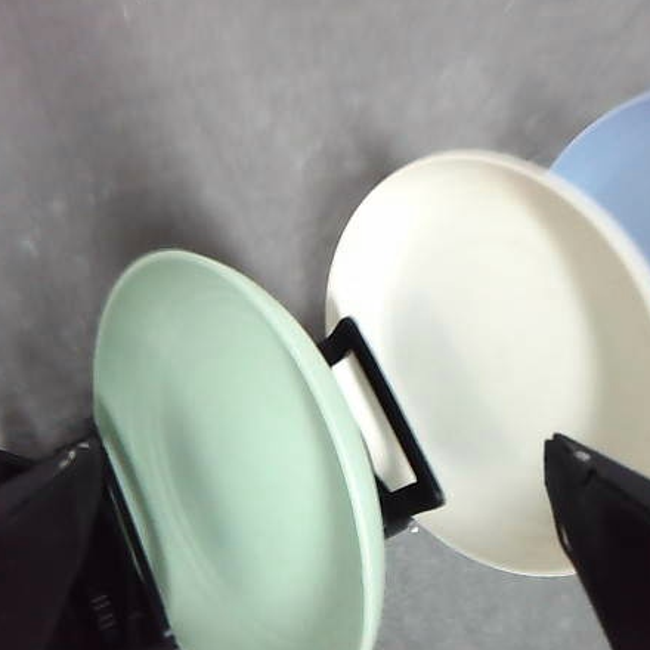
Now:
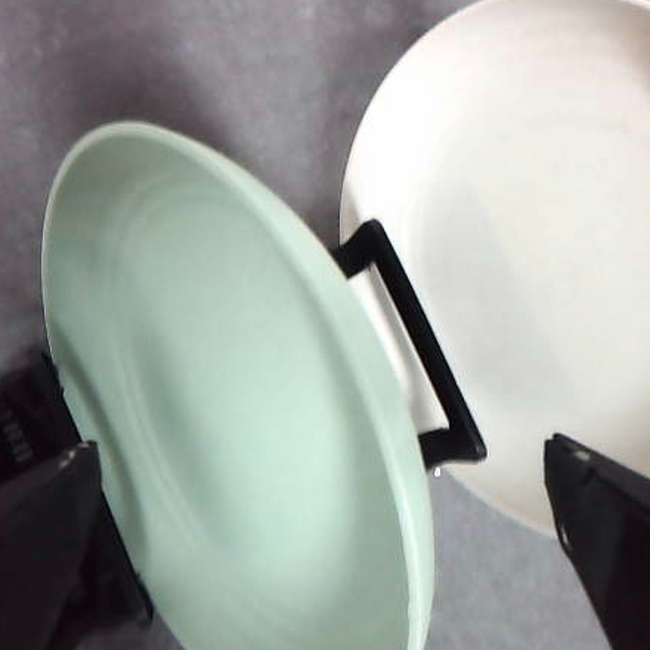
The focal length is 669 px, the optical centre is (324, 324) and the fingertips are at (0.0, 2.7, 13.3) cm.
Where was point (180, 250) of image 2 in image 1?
[204, 340]
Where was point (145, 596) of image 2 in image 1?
[169, 633]
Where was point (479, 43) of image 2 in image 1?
[423, 190]
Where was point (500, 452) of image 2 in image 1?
[461, 505]
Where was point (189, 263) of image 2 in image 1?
[210, 350]
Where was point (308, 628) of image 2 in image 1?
[299, 642]
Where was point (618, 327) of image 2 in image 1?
[537, 396]
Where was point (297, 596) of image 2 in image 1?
[290, 614]
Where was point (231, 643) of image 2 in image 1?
out of view
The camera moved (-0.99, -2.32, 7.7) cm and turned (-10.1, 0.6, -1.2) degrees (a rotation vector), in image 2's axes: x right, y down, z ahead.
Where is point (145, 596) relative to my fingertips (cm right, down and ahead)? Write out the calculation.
In image 1: (169, 633)
Lens distortion: small
Corrected for the turn = (169, 633) rotated by (10.1, -0.6, 1.2) degrees = (166, 497)
Disparity in y = 497 - 596 = -99 px
Pixels from centre = 497 - 324 = 173 px
Depth = (focal length · move down - pixels from centre · move ahead) / disparity = (669 · (-2.32) - 173 · 7.7) / (-99) = (-1552.08 - 1332.1) / (-99) = -2884.18 / (-99) = 29.1 cm
Right of the camera = (x - centre x) · depth / focal length = (145 - 324) · 29.1 / 669 = -7.8 cm
Down from the camera = (y - centre y) · depth / focal length = (596 - 324) · 29.1 / 669 = 11.8 cm
Offset = (right, down, depth) - fingertips = (-7.8, 11.8, 29.1) - (0.0, 2.7, 13.3) = (-7.8, 9.1, 15.8) cm
Is that point where the fingertips would close? no
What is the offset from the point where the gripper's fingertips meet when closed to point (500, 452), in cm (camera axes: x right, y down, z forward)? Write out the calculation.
In image 1: (461, 505)
Lens distortion: small
Corrected for the turn = (461, 505) rotated by (10.1, -0.6, 1.2) degrees = (447, 385)
Disparity in y = 385 - 452 = -67 px
Pixels from centre = 385 - 324 = 61 px
Depth = (focal length · move down - pixels from centre · move ahead) / disparity = (669 · (-2.32) - 61 · 7.7) / (-67) = (-1552.08 - 469.7) / (-67) = -2021.78 / (-67) = 30.2 cm
Right of the camera = (x - centre x) · depth / focal length = (500 - 324) · 30.2 / 669 = 7.9 cm
Down from the camera = (y - centre y) · depth / focal length = (452 - 324) · 30.2 / 669 = 5.8 cm
Offset = (right, down, depth) - fingertips = (7.9, 5.8, 30.2) - (0.0, 2.7, 13.3) = (7.9, 3.1, 16.9) cm
Is that point where the fingertips would close? no
